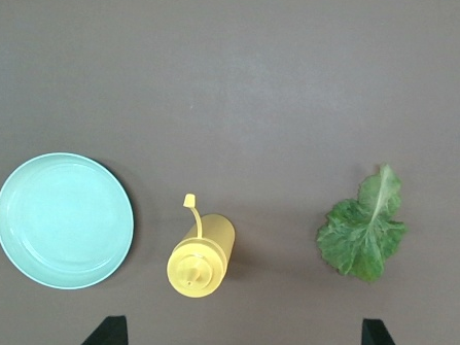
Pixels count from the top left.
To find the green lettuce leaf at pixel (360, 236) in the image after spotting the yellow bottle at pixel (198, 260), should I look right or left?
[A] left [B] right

[B] right

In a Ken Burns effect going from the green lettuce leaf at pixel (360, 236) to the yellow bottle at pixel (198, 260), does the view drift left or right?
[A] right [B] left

[B] left

